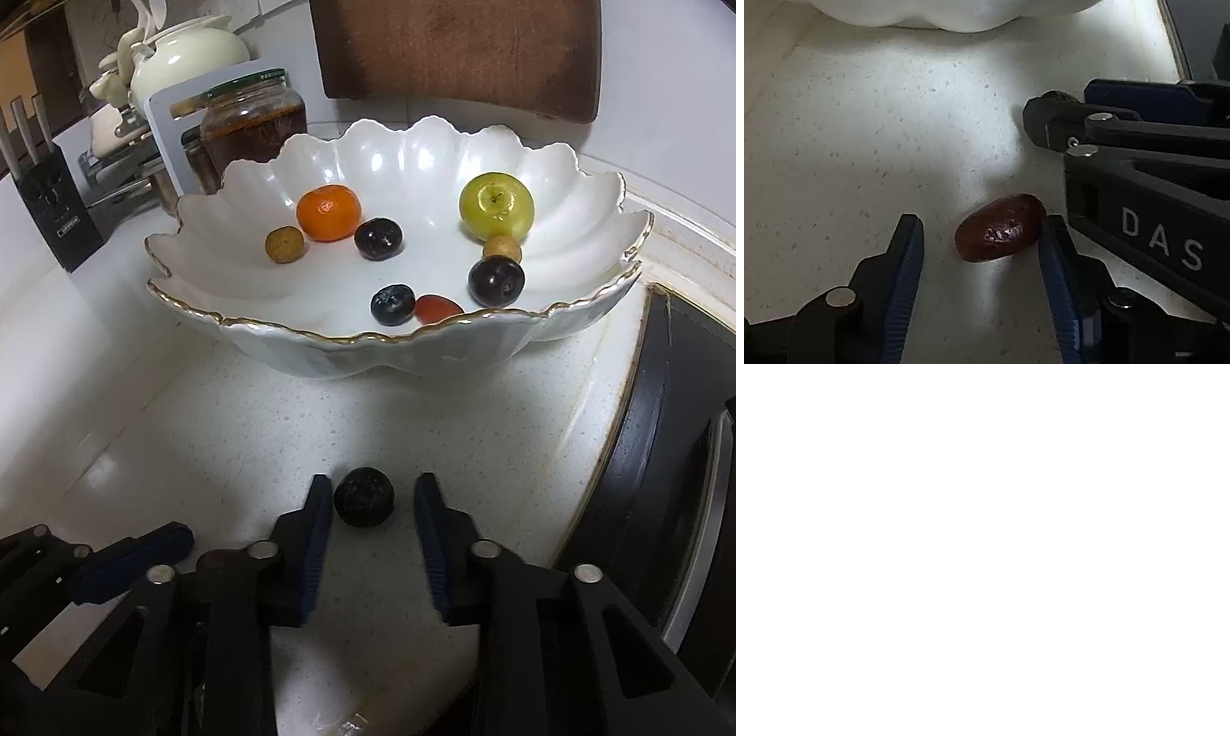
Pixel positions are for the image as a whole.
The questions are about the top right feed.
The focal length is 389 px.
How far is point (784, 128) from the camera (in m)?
0.151
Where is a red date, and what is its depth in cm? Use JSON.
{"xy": [998, 235], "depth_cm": 11.9}
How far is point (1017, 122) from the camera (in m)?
0.164
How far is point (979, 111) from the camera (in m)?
0.166
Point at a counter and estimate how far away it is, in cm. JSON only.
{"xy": [834, 140], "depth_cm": 15.0}
